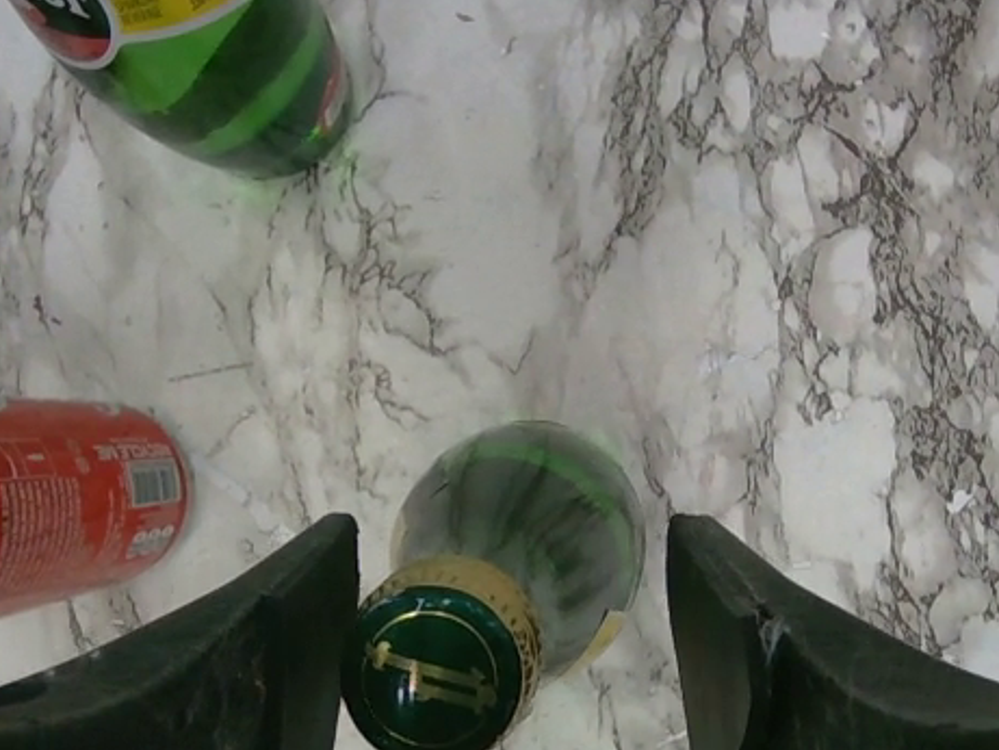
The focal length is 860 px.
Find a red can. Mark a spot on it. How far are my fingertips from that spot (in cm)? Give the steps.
Where the fingertips would meet: pixel (513, 529), depth ~ 14.9 cm
Red can: pixel (1, 506), depth ~ 21.1 cm
Forward = object depth - fingertip depth = 21.1 - 14.9 = 6.2 cm
Right of the fingertips ~ -13.1 cm
Down from the fingertips ~ 0.2 cm
Straight-line distance = sqrt(forward**2 + right**2 + down**2) = sqrt(6.2**2 + (-13.1)**2 + 0.2**2) = 14.5 cm
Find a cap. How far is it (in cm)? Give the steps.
Location: (440, 660)
Edges: (366, 736), (516, 586)
Size in the image = sqrt((516 - 366)**2 + (736 - 586)**2) = 212 px
True size ~ 2.9 cm
Depth = focal length * true size / size in the image = 860 * 2.9 / 212 = 11.8 cm
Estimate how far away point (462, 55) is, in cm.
30.3
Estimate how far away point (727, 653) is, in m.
0.105
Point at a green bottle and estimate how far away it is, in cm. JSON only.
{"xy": [560, 516], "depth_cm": 17.5}
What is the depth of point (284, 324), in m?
0.307
